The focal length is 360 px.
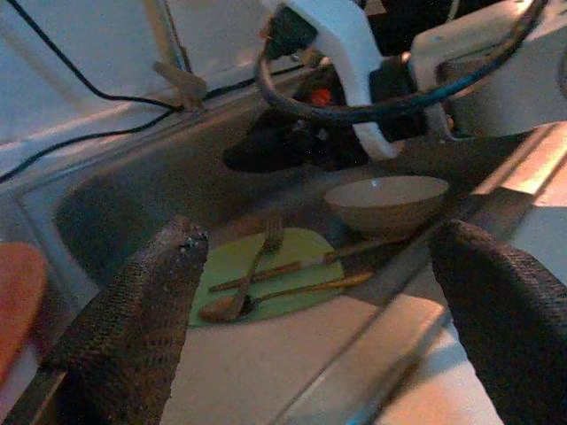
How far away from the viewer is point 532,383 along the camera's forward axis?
0.063 meters

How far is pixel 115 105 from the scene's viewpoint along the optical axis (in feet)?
1.605

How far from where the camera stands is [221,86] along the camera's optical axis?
587 millimetres

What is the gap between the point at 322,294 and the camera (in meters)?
0.397

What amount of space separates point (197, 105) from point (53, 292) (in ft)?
1.150

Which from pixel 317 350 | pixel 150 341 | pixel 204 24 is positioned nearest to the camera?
pixel 150 341

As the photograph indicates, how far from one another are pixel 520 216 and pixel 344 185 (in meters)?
0.375

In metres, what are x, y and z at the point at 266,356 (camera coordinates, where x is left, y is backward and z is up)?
(0.008, -0.138, -0.055)

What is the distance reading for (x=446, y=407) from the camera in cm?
11.5

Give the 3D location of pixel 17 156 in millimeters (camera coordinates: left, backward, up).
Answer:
(322, -425, 69)

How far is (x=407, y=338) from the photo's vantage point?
0.431 feet

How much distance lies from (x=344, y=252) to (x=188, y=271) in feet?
1.231

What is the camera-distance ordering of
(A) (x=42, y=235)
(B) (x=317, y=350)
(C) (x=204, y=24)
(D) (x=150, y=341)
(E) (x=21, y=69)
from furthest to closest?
(C) (x=204, y=24)
(E) (x=21, y=69)
(A) (x=42, y=235)
(B) (x=317, y=350)
(D) (x=150, y=341)

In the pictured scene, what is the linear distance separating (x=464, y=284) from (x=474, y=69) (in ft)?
0.350

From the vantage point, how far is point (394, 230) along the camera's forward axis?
1.442 feet

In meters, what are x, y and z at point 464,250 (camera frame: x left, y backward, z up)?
(-0.043, -0.085, -0.009)

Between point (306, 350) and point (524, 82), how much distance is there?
0.156 meters

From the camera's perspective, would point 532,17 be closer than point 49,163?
Yes

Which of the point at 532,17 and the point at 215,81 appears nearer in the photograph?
the point at 532,17

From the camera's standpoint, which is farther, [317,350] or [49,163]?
[49,163]

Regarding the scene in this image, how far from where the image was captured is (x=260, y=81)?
0.164 metres

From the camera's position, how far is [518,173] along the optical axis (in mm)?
217

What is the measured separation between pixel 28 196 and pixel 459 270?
0.408 metres
